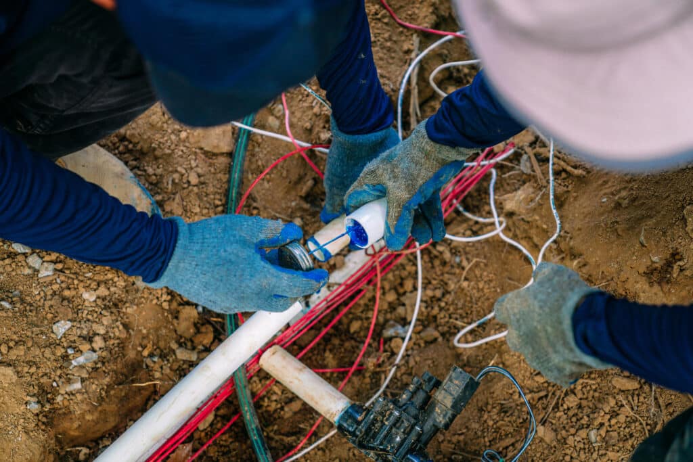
Operator: What depth would a depth sensor at the camera report for the white electrical wire at (515,244)? No need to be exact. Tell me briefly.
Robot: 864 millimeters, roughly.
Operator: For this photo, is the surface at (289,113) or the white pvc pipe at (304,383) closer to the camera? Tell me briefly.
Robot: The white pvc pipe at (304,383) is in front.
Operator: Say which is nearer to the lens: the red electrical wire at (270,169) or the gray knit glove at (409,187). Tell me briefly.
Robot: The gray knit glove is closer to the camera.
Operator: Let me know the depth of the navy blue sleeve at (472,118). No need to be exact. Tell me briefly.
Robot: 649 millimeters, roughly.
Operator: the surface at (653,352) vs the blue knit glove at (237,264), which is further away
Tell me briefly.
Robot: The blue knit glove at (237,264) is the farther one.
Operator: Depth reading at the surface at (671,198)? No need to be exact. Tell me briefly.
Robot: 768 millimeters.
Operator: How far away from the viewer does the surface at (188,358) sit? No need to be exact. Tell me briefly.
Robot: Somewhere near 825 millimeters.
